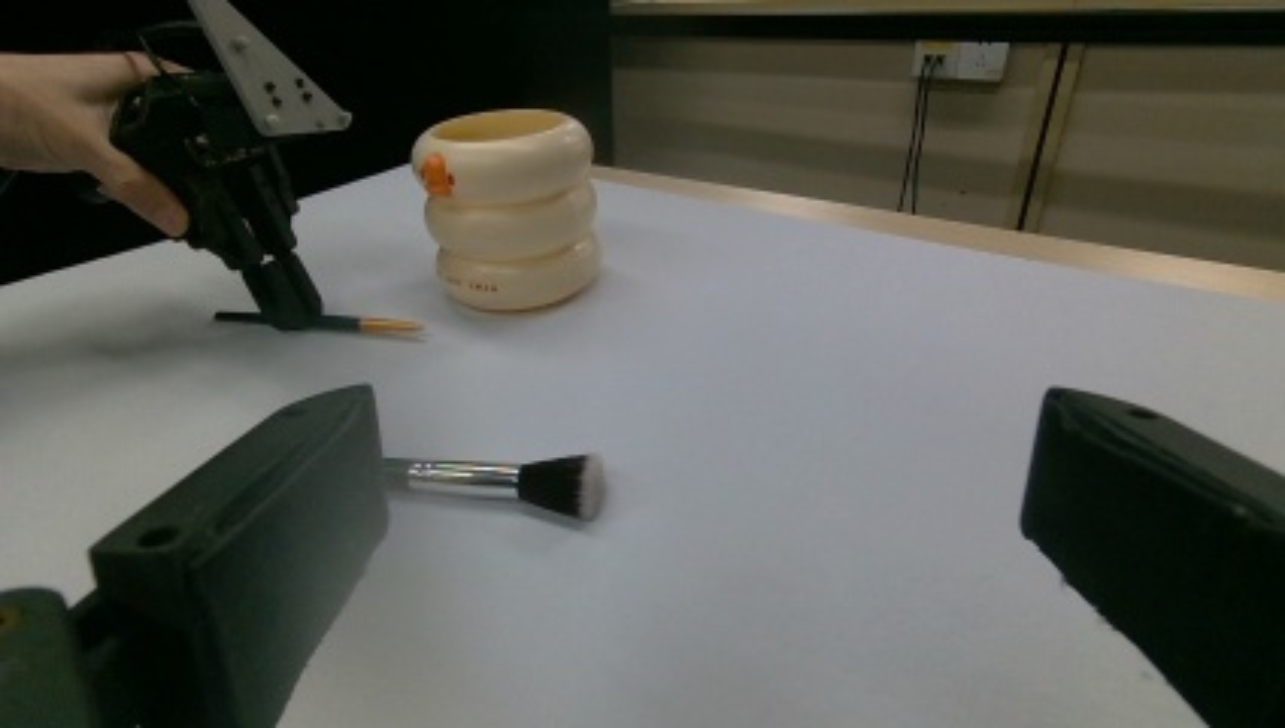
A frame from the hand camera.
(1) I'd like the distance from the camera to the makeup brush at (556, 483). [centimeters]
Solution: 24.3 centimetres
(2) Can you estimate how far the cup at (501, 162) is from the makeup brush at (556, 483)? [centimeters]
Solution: 18.1 centimetres
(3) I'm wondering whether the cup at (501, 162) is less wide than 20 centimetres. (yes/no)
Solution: yes
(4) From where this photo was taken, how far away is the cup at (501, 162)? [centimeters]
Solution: 33.9 centimetres
